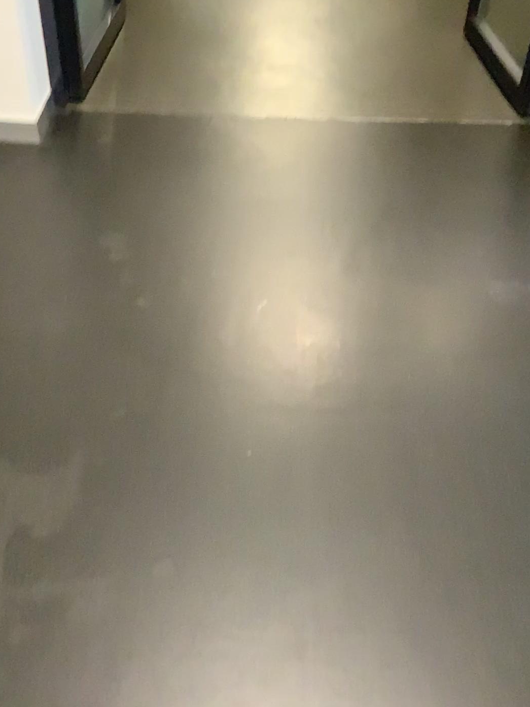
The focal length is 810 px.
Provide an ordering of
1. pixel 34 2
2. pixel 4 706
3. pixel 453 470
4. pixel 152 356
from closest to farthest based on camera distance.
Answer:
1. pixel 4 706
2. pixel 453 470
3. pixel 152 356
4. pixel 34 2

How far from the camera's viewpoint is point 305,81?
3.46 meters

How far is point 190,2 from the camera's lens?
4075 mm

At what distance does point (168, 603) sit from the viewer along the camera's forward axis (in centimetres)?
156

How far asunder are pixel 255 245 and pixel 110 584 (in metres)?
1.22

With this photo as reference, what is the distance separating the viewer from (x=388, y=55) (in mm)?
3692

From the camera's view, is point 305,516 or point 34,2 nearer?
point 305,516

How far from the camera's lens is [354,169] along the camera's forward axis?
287cm

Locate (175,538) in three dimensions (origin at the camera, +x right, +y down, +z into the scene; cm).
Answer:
(-19, 38, 167)

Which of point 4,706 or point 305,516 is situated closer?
point 4,706

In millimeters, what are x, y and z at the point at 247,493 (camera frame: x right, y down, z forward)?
(-38, 306, 1771)

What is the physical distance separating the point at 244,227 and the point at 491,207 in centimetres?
83

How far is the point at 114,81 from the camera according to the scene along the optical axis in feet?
11.2

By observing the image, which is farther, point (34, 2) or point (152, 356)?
point (34, 2)

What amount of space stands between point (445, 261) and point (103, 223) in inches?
42.1

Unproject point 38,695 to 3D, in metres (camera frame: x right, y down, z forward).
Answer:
(-0.40, 0.60, 1.41)

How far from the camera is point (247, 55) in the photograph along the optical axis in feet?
11.9

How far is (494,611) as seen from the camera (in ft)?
5.17

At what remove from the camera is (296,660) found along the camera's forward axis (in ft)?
4.86

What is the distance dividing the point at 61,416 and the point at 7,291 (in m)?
0.52

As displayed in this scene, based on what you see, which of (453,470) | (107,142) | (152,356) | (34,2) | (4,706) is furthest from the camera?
(107,142)

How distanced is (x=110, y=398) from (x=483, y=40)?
9.16 feet

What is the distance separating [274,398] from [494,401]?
548 millimetres
